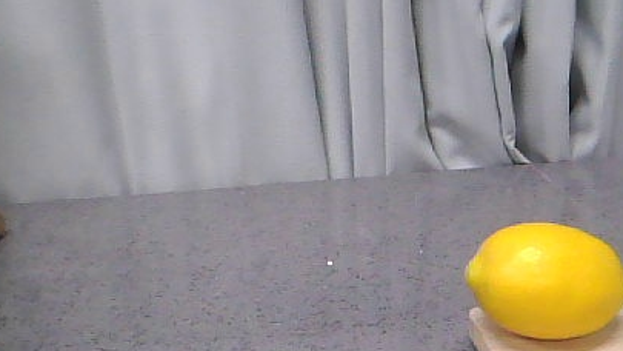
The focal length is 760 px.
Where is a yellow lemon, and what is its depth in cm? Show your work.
Position in the image: (549, 282)
Edge pixels: (547, 223), (547, 337)
Size in pixels = 337 - 223 = 114 px
Physical size ≈ 6.0 cm
Depth = focal length * physical size / size in pixels = 760 * 6.0 / 114 = 40.0 cm
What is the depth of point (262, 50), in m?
0.71
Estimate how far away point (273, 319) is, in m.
0.50
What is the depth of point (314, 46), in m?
0.73
